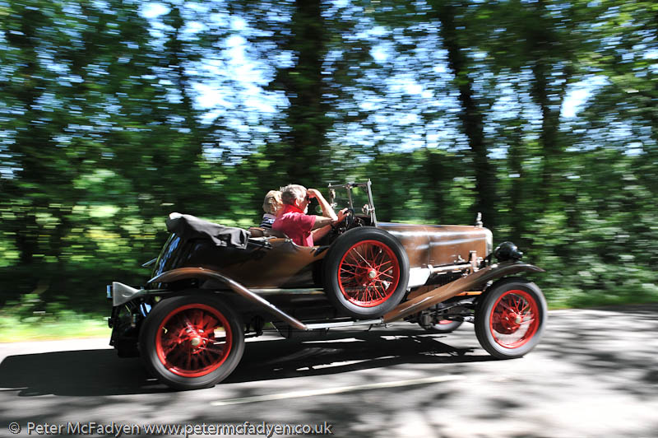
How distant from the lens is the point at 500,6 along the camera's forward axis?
7.73 m

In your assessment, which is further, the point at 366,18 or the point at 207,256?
the point at 366,18

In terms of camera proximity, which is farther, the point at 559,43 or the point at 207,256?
the point at 559,43

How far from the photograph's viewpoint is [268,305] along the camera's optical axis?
410cm

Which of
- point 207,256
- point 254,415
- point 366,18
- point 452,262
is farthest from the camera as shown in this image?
point 366,18

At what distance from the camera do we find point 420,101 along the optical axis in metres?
8.05

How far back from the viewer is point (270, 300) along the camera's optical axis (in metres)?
4.33

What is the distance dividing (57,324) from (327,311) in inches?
151

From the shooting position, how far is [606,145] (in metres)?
8.33

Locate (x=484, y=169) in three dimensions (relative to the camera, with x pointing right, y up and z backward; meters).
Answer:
(2.63, 0.84, -8.34)

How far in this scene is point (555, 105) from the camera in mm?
8164

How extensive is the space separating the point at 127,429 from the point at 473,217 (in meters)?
6.56

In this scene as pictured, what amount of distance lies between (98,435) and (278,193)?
3233 mm

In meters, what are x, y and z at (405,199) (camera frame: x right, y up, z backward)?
(1.26, 0.32, -8.14)

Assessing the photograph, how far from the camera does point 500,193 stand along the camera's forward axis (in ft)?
27.3

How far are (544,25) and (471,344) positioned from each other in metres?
5.46

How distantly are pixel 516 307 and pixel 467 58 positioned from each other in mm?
4754

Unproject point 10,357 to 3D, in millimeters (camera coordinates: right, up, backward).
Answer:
(-3123, -1358, -4832)

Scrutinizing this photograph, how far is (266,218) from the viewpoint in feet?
18.1

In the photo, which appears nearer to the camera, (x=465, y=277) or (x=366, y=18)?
(x=465, y=277)

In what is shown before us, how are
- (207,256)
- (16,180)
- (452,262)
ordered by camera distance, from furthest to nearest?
1. (16,180)
2. (452,262)
3. (207,256)

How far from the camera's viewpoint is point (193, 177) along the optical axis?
7043mm

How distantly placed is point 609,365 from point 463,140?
15.6 feet
